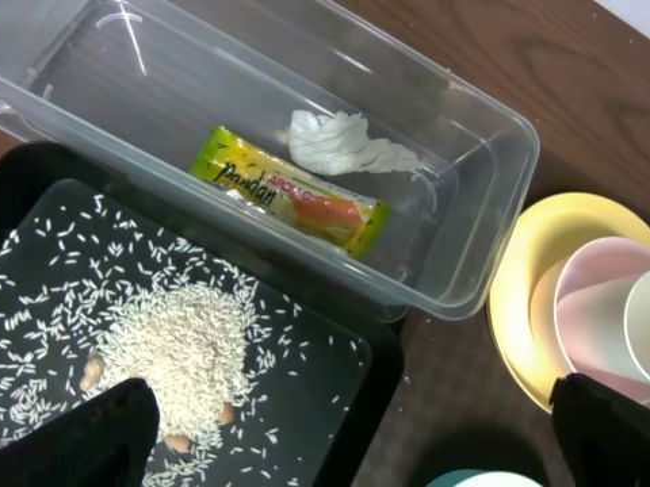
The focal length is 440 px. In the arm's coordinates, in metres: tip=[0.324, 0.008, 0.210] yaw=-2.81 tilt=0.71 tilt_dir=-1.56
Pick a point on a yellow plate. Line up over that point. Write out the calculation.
Yellow plate: pixel (569, 218)
Going straight down, the gripper lands at: (267, 357)
Offset right in the image ≈ 0.243 m
Offset up in the image ≈ 0.113 m
Image right, in the arm's axes = (cos(yaw), sin(yaw)) = (cos(-2.81), sin(-2.81)) = (-0.946, -0.326)
Image up, in the arm's axes = (-sin(yaw), cos(yaw)) = (0.326, -0.946)
Move = offset right * image right + offset up * image up = 0.243 * (-0.946, -0.326) + 0.113 * (0.326, -0.946) = (-0.193, -0.186) m
Goal = tip + move = (0.324, 0.008) + (-0.193, -0.186) = (0.131, -0.178) m
Distance to move = sqrt((-0.193)^2 + (-0.186)^2) = 0.268 m
Lined up before the move (within 0.02 m)? 0.268 >= 0.02, so no
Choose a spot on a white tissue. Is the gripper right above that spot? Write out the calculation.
White tissue: pixel (331, 146)
Going straight down, the gripper lands at: (267, 357)
Offset right in the image ≈ 0.034 m
Offset up in the image ≈ 0.143 m
Image right, in the arm's axes = (cos(yaw), sin(yaw)) = (cos(-2.81), sin(-2.81)) = (-0.946, -0.326)
Image up, in the arm's axes = (-sin(yaw), cos(yaw)) = (0.326, -0.946)
Move = offset right * image right + offset up * image up = 0.034 * (-0.946, -0.326) + 0.143 * (0.326, -0.946) = (0.014, -0.146) m
Goal = tip + move = (0.324, 0.008) + (0.014, -0.146) = (0.338, -0.138) m
Distance to move = sqrt(0.014^2 + (-0.146)^2) = 0.147 m
Lined up (within 0.02 m)? 0.147 >= 0.02, so no
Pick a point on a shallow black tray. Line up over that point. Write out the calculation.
Shallow black tray: pixel (42, 163)
Going straight down, the gripper lands at: (267, 357)
Offset right in the image ≈ -0.146 m
Offset up in the image ≈ 0.120 m
Image right, in the arm's axes = (cos(yaw), sin(yaw)) = (cos(-2.81), sin(-2.81)) = (-0.946, -0.326)
Image up, in the arm's axes = (-sin(yaw), cos(yaw)) = (0.326, -0.946)
Move = offset right * image right + offset up * image up = -0.146 * (-0.946, -0.326) + 0.120 * (0.326, -0.946) = (0.177, -0.066) m
Goal = tip + move = (0.324, 0.008) + (0.177, -0.066) = (0.501, -0.058) m
Distance to move = sqrt(0.177^2 + (-0.066)^2) = 0.189 m
Lined up before the move (within 0.02 m)? 0.189 >= 0.02, so no
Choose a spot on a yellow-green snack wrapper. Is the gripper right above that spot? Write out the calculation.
Yellow-green snack wrapper: pixel (337, 215)
Going straight down, the gripper lands at: (267, 357)
Offset right in the image ≈ 0.043 m
Offset up in the image ≈ 0.098 m
Image right, in the arm's axes = (cos(yaw), sin(yaw)) = (cos(-2.81), sin(-2.81)) = (-0.946, -0.326)
Image up, in the arm's axes = (-sin(yaw), cos(yaw)) = (0.326, -0.946)
Move = offset right * image right + offset up * image up = 0.043 * (-0.946, -0.326) + 0.098 * (0.326, -0.946) = (-0.009, -0.107) m
Goal = tip + move = (0.324, 0.008) + (-0.009, -0.107) = (0.315, -0.099) m
Distance to move = sqrt((-0.009)^2 + (-0.107)^2) = 0.107 m
Lined up (within 0.02 m)? 0.107 >= 0.02, so no
